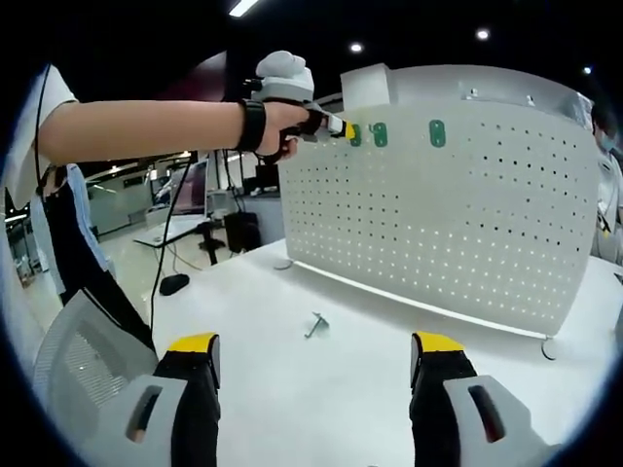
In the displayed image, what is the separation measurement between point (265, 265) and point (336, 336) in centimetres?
34.3

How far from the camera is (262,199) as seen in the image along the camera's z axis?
2.453 m

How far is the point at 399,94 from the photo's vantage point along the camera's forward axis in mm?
2110

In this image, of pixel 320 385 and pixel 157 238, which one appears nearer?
pixel 320 385

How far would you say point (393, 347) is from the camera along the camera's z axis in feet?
0.882

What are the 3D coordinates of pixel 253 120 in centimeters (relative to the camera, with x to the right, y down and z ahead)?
(-5.9, -11.8, 17.0)

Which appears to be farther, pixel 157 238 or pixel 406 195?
pixel 157 238

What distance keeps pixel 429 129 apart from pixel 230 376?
477 mm

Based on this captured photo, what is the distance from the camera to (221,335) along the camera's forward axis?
314 mm

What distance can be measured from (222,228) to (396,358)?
4.591 meters

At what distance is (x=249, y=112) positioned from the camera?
16.5 centimetres

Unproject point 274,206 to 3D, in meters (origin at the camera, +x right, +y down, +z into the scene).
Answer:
(-0.474, -0.401, 2.362)

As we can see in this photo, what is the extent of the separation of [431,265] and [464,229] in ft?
0.292

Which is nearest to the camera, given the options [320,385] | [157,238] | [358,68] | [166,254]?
[320,385]

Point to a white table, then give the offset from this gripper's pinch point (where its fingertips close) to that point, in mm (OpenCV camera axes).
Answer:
(291, 389), offset (-41, 138, 88)

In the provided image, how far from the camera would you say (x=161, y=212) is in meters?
3.153

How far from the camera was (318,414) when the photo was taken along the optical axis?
177 mm

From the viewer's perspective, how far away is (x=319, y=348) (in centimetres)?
28.6
